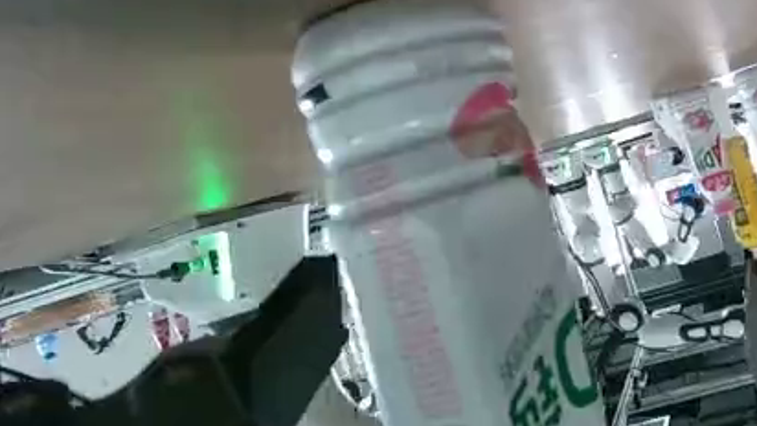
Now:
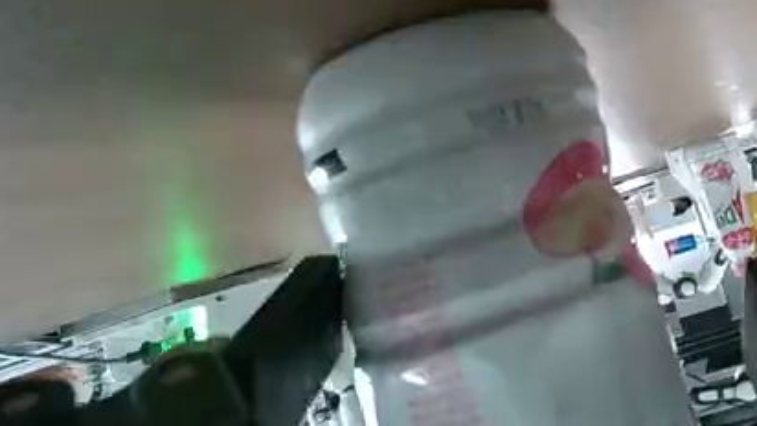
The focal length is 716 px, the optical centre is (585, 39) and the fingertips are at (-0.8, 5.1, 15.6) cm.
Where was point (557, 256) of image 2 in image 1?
[473, 157]
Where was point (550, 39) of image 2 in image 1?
[472, 11]
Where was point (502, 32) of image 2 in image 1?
[437, 6]
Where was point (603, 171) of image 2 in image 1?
[511, 104]
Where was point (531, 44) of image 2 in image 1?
[458, 14]
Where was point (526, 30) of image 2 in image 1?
[454, 4]
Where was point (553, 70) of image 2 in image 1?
[473, 32]
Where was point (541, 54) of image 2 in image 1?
[465, 21]
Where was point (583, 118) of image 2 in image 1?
[495, 65]
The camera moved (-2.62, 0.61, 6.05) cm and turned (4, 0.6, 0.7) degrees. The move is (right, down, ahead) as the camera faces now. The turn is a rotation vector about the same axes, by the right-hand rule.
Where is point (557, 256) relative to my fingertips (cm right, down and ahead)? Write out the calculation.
Same point in image 1: (473, 157)
Lens distortion: small
Corrected for the turn = (473, 157) rotated by (-4, -0.6, -0.7) degrees = (465, 211)
Disparity in x = 465 - 557 = -92 px
Pixels from centre = 465 - 585 = -120 px
Depth = (focal length · move right - pixels from centre · move ahead) / disparity = (716 · (-2.62) - (-120) · 6.05) / (-92) = (-1875.92 - (-726)) / (-92) = -1149.92 / (-92) = 12.5 cm
Right of the camera = (x - centre x) · depth / focal length = (557 - 585) · 12.5 / 716 = -0.5 cm
Down from the camera = (y - centre y) · depth / focal length = (256 - 39) · 12.5 / 716 = 3.8 cm
Offset = (right, down, depth) - fingertips = (-0.5, 3.8, 12.5) - (-0.8, 5.1, 15.6) = (0.3, -1.3, -3.1) cm
Between the fingers? maybe
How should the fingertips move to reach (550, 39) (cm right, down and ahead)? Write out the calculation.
Same point in image 1: (472, 11)
Lens distortion: small
Corrected for the turn = (472, 11) rotated by (-4, -0.6, -0.7) degrees = (464, 62)
Disparity in x = 464 - 550 = -86 px
Pixels from centre = 464 - 585 = -121 px
Depth = (focal length · move right - pixels from centre · move ahead) / disparity = (716 · (-2.62) - (-121) · 6.05) / (-86) = (-1875.92 - (-732.05)) / (-86) = -1143.87 / (-86) = 13.3 cm
Right of the camera = (x - centre x) · depth / focal length = (550 - 585) · 13.3 / 716 = -0.7 cm
Down from the camera = (y - centre y) · depth / focal length = (39 - 39) · 13.3 / 716 = 0.0 cm
Offset = (right, down, depth) - fingertips = (-0.7, 0.0, 13.3) - (-0.8, 5.1, 15.6) = (0.1, -5.1, -2.3) cm
Between the fingers? no
